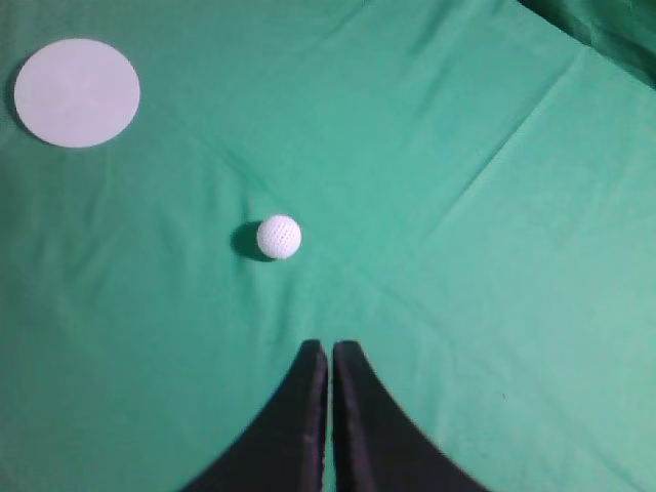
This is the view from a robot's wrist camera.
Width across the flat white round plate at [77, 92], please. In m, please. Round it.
0.13

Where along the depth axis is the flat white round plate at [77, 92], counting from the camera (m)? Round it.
0.53

